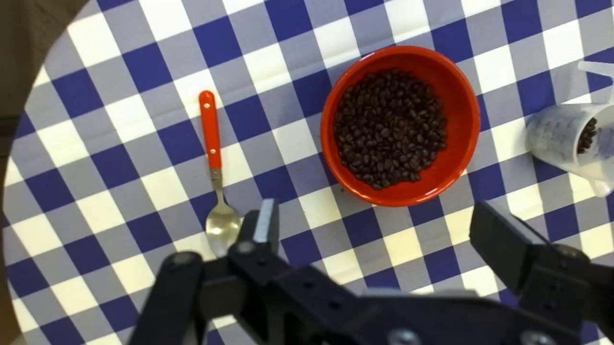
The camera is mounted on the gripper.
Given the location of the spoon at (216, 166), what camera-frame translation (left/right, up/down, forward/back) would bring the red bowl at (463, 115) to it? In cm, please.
left: 26.8 centimetres, down: 5.3 centimetres, forward: 3.5 centimetres
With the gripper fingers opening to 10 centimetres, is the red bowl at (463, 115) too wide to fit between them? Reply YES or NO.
YES
